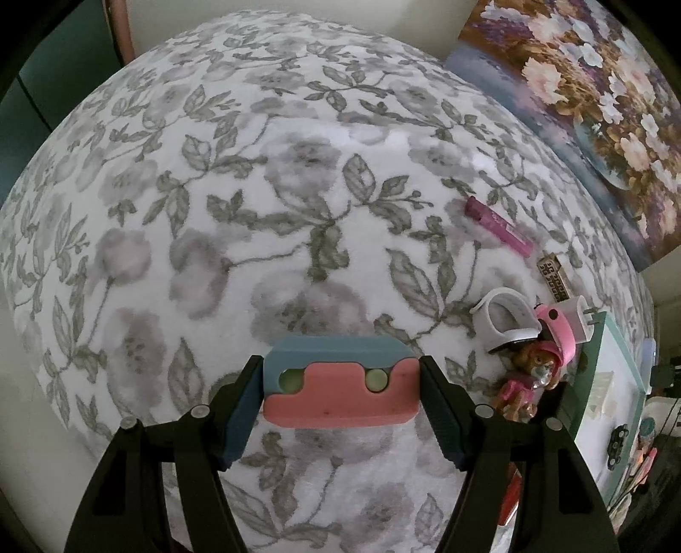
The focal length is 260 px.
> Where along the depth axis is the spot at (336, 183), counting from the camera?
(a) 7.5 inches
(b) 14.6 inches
a
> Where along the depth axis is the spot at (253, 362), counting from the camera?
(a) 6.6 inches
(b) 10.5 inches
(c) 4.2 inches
c
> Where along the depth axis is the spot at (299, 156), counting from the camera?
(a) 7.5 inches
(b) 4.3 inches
a
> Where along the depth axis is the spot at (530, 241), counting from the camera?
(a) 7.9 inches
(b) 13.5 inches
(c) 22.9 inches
a
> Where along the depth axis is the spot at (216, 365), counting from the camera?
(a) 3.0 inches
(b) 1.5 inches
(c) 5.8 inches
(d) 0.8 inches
c
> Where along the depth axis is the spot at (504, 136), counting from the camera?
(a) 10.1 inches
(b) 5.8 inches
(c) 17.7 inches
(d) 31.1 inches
a
